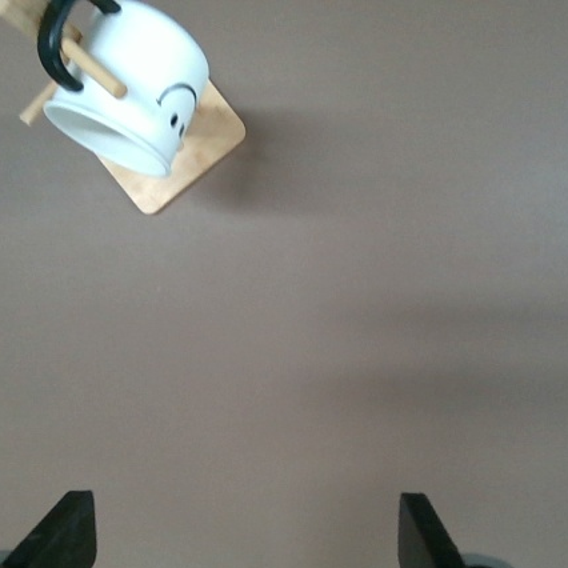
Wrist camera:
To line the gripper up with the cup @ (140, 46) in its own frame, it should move 8cm to the left and 23cm up.
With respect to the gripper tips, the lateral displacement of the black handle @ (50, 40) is 13cm to the left.
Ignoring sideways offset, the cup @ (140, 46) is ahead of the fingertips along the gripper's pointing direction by 19cm.
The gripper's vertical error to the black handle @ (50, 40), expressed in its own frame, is 22cm up.
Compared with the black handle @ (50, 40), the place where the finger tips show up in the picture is lower.
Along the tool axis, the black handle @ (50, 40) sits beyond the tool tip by 16cm.
